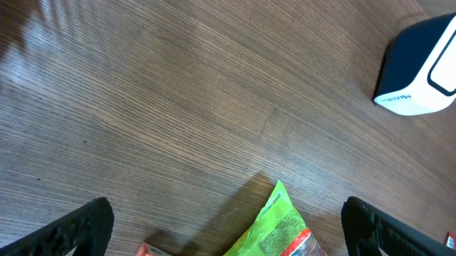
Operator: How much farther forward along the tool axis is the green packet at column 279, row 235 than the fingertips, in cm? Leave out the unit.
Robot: 10.7
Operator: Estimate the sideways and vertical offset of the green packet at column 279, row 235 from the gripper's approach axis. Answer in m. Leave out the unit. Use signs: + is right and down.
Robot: 0.058, 0.148
